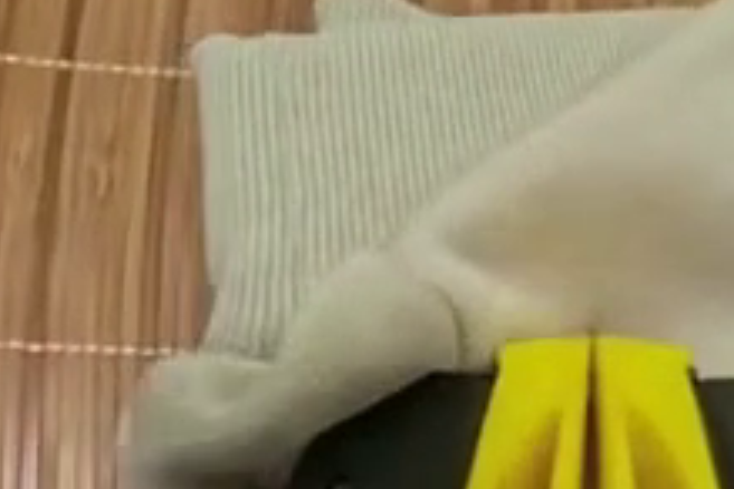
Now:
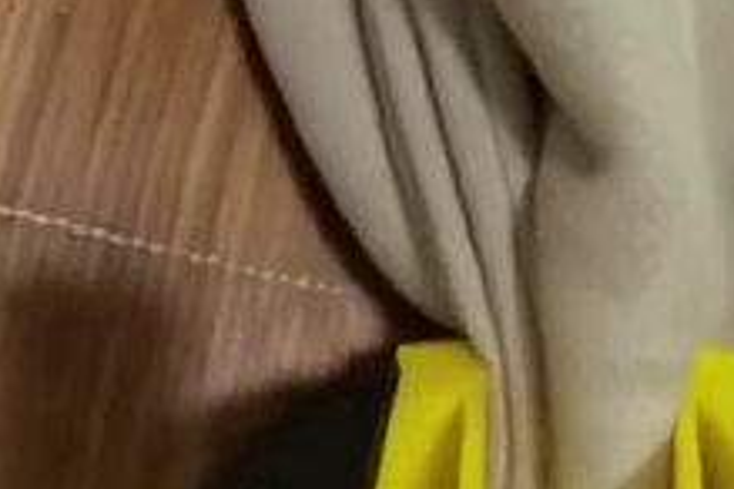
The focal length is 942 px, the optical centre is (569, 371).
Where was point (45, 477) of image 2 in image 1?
out of view
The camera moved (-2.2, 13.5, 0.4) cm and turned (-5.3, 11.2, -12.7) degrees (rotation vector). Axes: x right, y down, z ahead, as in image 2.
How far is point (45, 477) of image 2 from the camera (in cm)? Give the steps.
Same point in image 1: out of view, so can't triangulate
Estimated depth ≈ 17.9 cm
